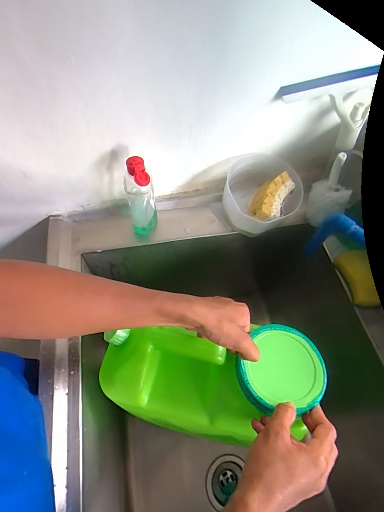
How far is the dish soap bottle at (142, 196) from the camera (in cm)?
47.9
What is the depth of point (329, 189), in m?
0.490
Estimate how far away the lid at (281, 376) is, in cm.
38.6
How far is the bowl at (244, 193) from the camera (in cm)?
54.7
